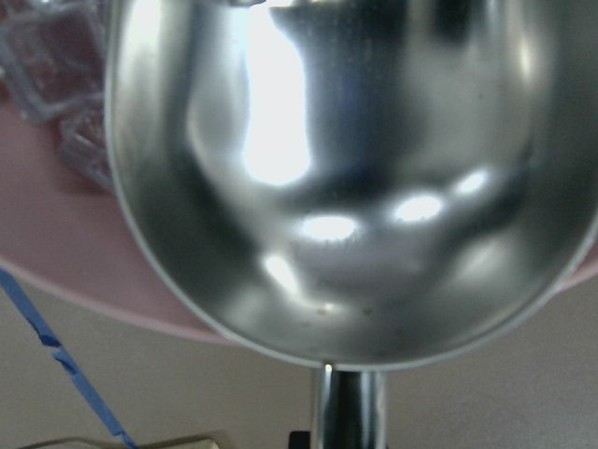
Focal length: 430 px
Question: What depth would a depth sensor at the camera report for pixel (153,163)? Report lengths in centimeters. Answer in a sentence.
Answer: The depth is 10.6 centimeters.

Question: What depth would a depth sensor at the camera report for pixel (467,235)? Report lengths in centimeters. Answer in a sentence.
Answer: The depth is 10.2 centimeters.

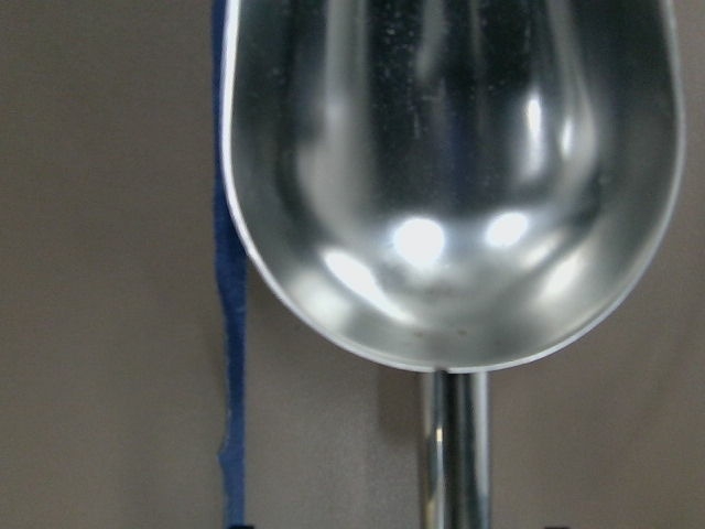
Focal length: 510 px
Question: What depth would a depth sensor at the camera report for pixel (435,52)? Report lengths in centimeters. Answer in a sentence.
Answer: The depth is 12.7 centimeters.

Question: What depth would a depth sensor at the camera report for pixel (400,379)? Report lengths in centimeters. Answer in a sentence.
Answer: The depth is 17.4 centimeters.

